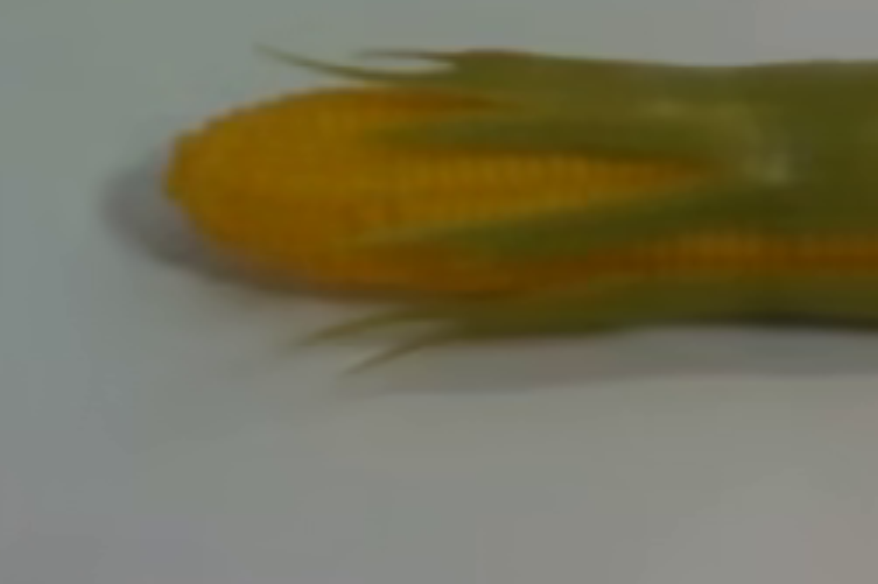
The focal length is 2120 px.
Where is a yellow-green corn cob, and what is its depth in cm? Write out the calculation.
Location: (501, 194)
Edges: (713, 71), (713, 319)
Apparent span = 319 - 71 = 248 px
Physical span ~ 3.9 cm
Depth = focal length * physical span / apparent span = 2120 * 3.9 / 248 = 33.3 cm
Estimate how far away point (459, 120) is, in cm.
33.2
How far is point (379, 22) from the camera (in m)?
0.386
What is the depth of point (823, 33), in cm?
37.8
